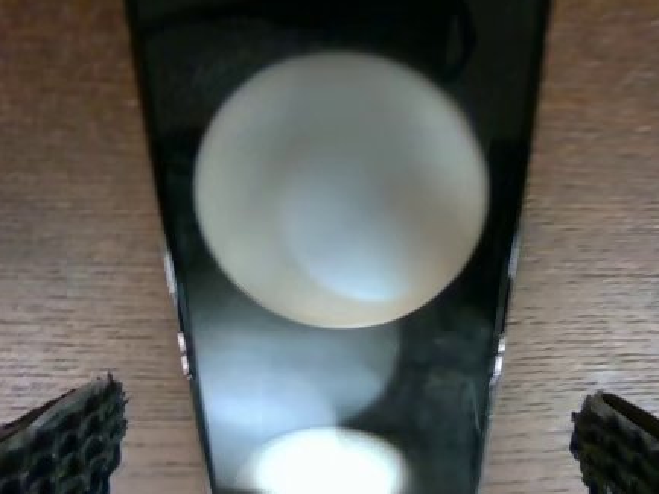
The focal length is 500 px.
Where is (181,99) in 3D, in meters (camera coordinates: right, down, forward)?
(-0.028, -0.028, 0.095)

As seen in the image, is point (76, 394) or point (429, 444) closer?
point (76, 394)

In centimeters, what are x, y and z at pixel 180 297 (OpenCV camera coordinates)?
(-3.4, 1.1, 11.4)

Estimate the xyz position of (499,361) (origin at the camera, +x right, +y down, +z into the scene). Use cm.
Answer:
(4.1, 2.8, 11.8)

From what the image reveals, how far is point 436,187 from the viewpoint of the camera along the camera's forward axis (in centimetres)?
9.8

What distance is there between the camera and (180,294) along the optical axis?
11.4cm

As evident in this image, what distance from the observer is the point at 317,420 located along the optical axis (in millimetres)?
121

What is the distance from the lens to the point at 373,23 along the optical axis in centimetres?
8.6

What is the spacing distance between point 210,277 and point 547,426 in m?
0.093

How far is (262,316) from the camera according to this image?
11.1 cm

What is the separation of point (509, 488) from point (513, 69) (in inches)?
4.39

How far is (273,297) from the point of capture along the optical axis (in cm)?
10.9

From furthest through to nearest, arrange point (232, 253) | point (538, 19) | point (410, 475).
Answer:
point (410, 475)
point (232, 253)
point (538, 19)

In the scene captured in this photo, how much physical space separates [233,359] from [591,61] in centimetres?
9.8

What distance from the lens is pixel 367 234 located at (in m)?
0.102

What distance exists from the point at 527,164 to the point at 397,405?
63mm

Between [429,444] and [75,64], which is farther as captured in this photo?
[429,444]

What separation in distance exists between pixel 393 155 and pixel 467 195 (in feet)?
0.057

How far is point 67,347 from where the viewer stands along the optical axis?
124 mm

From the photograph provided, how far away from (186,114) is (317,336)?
5.4 centimetres

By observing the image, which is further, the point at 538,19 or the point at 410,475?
the point at 410,475

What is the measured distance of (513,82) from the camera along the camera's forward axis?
0.296 ft

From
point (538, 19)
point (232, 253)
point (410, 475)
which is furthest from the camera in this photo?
point (410, 475)
